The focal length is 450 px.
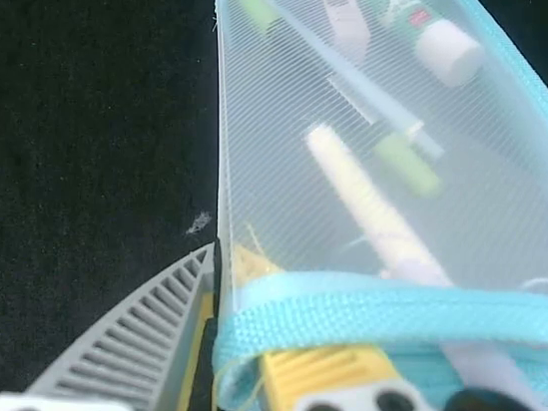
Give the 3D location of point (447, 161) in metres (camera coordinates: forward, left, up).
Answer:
(0.197, -0.075, 0.019)

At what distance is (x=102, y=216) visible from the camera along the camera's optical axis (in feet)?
0.805

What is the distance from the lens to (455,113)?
209 mm

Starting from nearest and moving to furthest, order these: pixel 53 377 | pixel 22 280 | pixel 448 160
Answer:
pixel 53 377, pixel 448 160, pixel 22 280

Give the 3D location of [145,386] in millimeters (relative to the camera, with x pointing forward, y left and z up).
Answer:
(86, 24, -34)

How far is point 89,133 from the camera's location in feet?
0.775

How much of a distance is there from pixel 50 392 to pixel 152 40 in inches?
7.60

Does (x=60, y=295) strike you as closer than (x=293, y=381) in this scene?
No

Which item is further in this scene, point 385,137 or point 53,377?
point 385,137

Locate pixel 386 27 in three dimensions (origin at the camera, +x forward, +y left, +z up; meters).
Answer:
(0.219, -0.055, 0.086)

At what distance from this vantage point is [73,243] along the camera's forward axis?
247 millimetres

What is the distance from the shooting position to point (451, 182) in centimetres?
19.3

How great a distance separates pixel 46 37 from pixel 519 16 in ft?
0.805

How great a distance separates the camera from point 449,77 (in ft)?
0.700

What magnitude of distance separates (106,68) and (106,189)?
6.3 centimetres

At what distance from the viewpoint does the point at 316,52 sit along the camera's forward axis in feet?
0.700

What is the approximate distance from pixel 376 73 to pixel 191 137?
10.0 centimetres

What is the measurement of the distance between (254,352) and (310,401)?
23 millimetres

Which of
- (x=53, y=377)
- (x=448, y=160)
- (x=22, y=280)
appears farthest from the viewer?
(x=22, y=280)

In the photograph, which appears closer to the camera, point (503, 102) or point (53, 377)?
point (53, 377)

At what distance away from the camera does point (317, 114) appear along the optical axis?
0.197m

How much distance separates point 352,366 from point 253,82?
14.4 cm

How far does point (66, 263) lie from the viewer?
24.9 centimetres
